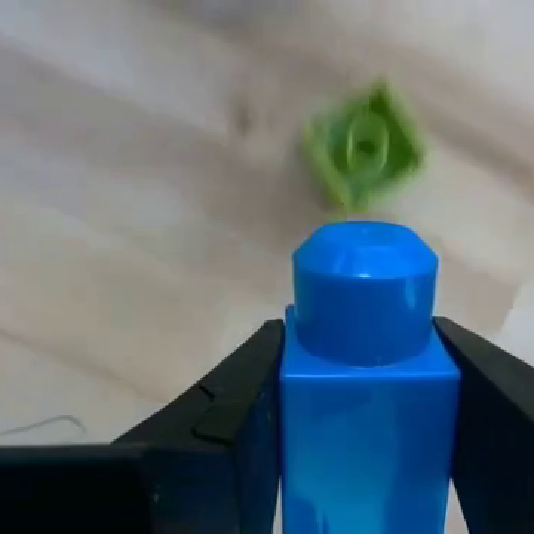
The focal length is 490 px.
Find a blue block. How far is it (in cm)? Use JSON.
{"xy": [361, 377], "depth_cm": 8.0}
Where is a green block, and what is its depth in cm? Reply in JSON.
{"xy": [364, 143], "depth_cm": 15.4}
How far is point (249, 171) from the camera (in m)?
0.169
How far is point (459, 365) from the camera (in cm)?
8.5
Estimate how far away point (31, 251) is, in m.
0.160
